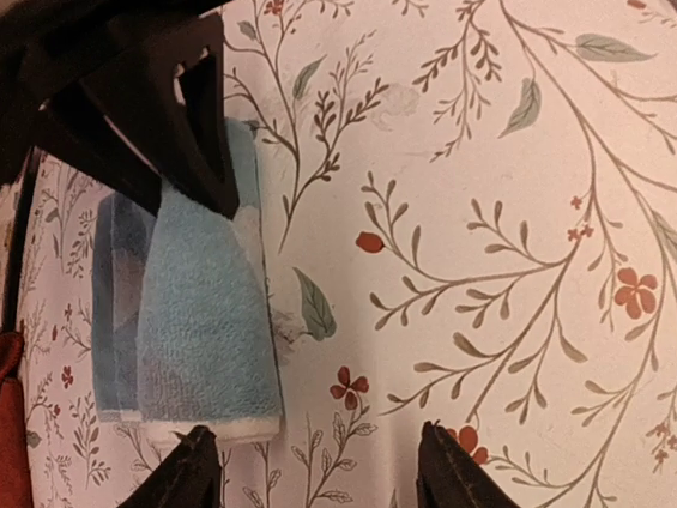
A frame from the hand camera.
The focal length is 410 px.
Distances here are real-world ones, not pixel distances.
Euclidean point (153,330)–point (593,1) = 21 cm
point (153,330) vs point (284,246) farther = point (284,246)
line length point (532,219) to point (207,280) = 11 cm
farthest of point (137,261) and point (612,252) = point (137,261)
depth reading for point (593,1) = 13 cm
